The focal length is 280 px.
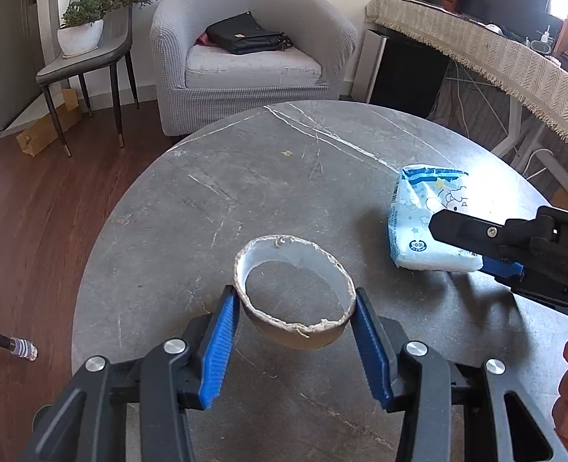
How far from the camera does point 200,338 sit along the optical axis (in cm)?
8.4

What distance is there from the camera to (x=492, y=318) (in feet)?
0.472

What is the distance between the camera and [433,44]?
2.818 ft

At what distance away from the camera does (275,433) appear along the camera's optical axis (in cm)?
10.1

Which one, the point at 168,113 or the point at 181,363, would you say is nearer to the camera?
the point at 181,363

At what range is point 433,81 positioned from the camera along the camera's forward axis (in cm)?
128.2

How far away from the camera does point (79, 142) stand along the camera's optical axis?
3.510ft

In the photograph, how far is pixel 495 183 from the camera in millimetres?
250

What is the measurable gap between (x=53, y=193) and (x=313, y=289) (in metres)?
1.193

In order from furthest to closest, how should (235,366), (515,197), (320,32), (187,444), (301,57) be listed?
(301,57)
(320,32)
(515,197)
(235,366)
(187,444)

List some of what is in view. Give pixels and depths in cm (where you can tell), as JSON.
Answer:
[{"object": "cloth-covered desk", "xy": [526, 60]}, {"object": "grey armchair", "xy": [251, 55], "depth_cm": 88.1}, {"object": "grey marble table", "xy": [205, 202], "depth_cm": 18.4}, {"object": "light blue tissue pack", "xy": [425, 211]}, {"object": "potted plant", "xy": [81, 28]}, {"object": "brown cardboard tape ring", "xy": [297, 338]}]

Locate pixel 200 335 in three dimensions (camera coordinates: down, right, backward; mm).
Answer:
(35, -28, -86)

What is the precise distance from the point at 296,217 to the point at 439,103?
171.2 centimetres

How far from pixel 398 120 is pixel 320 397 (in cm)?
30.9

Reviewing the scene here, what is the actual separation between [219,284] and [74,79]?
5.635 feet

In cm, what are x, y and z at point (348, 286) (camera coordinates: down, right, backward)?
(2.4, 2.7, -11.6)

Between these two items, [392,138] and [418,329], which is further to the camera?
[392,138]

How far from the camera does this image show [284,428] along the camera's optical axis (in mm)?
103
